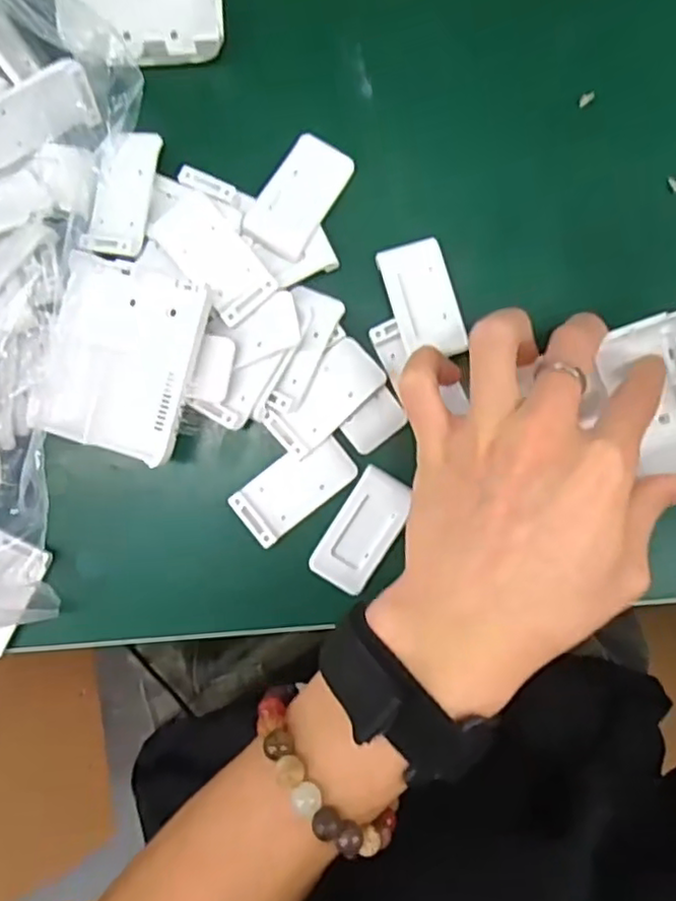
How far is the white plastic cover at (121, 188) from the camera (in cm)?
28.9
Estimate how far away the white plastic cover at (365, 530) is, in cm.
30.3
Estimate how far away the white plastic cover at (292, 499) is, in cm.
30.0
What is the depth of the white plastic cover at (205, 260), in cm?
28.5
